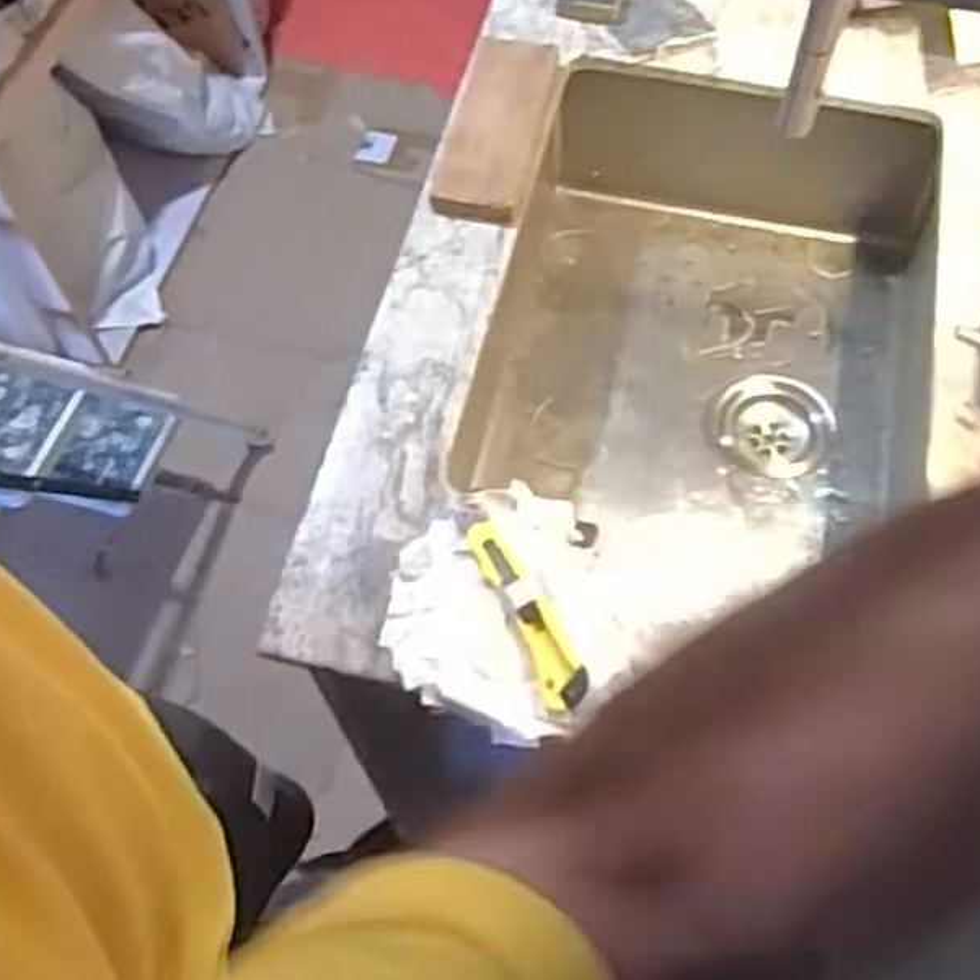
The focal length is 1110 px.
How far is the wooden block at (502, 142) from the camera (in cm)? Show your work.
Endpoints: (525, 41), (468, 220)
Actual size ≈ 18.2 cm
Apparent size = √((525 - 468)² + (220 - 41)²) = 188 px
Distance from the camera = focal length × actual size / apparent size = 1110 × 18.2 / 188 = 107.5 cm
